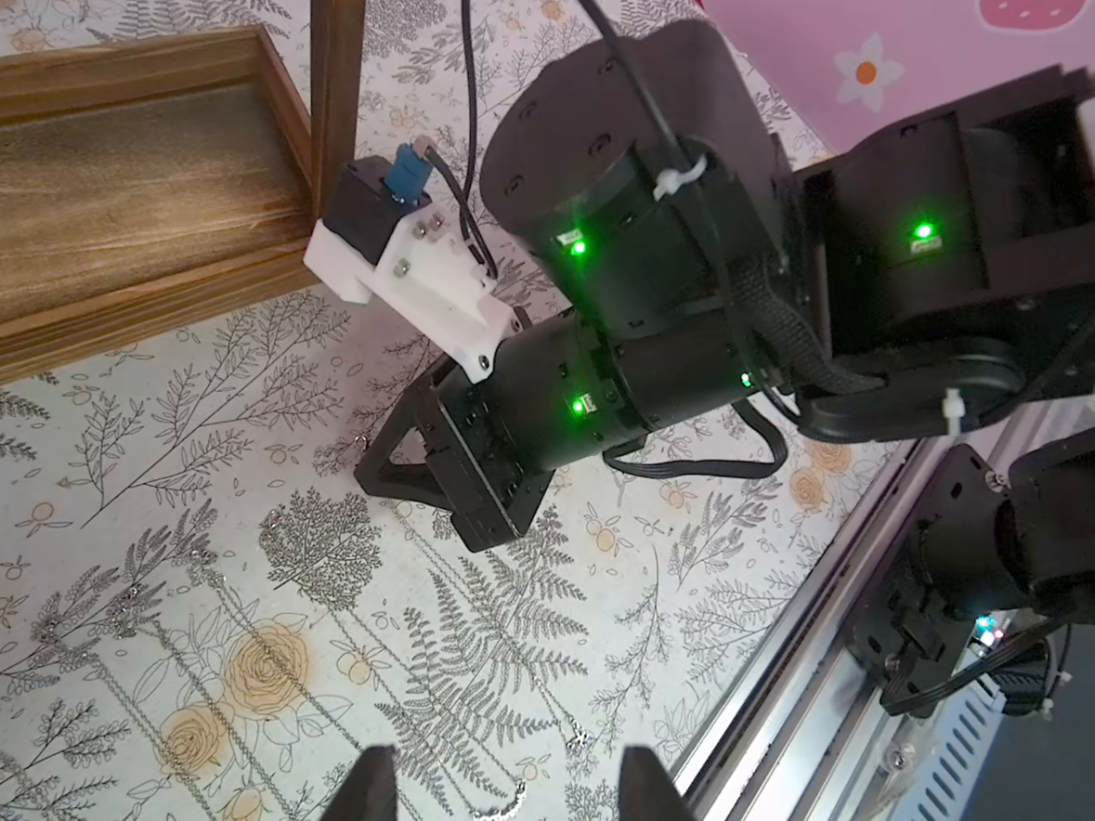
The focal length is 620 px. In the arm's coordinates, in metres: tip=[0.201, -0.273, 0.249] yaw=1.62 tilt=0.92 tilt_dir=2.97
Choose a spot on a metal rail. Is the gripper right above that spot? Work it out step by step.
Metal rail: at (792, 703)
Going straight down, the gripper lands at: (388, 726)
Gap right in the picture ≈ 0.239 m
Gap up in the picture ≈ 0.009 m
Picture right, in the arm's axes = (cos(yaw), sin(yaw)) = (cos(1.62), sin(1.62)) = (-0.049, 0.999)
Picture up, in the arm's axes = (-sin(yaw), cos(yaw)) = (-0.999, -0.049)
Move = gap right · picture right + gap up · picture up = 0.239 · (-0.049, 0.999) + 0.009 · (-0.999, -0.049) = (-0.021, 0.238) m
Target = tip + move = (0.201, -0.273) + (-0.021, 0.238) = (0.180, -0.035) m
Length of the move = √((-0.021)² + 0.238²) = 0.239 m
Lined up (within 0.02 m)? 0.239 ≥ 0.02, so no
